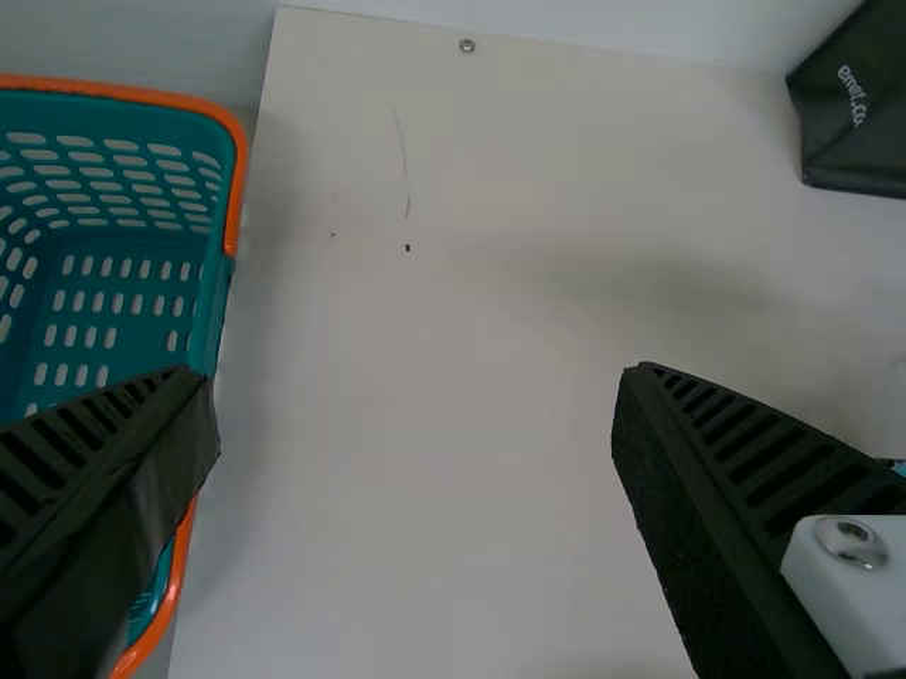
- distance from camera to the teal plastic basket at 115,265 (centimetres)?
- 54.0 cm
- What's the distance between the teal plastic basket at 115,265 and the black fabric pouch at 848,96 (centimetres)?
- 68.6 cm
